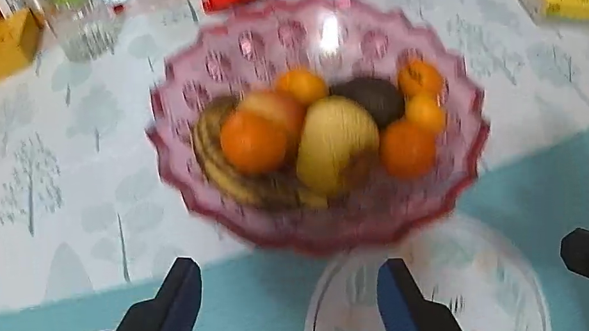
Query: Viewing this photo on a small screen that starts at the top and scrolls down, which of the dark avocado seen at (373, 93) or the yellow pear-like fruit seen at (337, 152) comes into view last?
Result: the yellow pear-like fruit
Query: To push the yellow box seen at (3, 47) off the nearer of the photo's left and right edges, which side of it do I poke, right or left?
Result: right
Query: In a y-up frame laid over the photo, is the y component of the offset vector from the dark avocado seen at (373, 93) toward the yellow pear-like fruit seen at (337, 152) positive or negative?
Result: negative
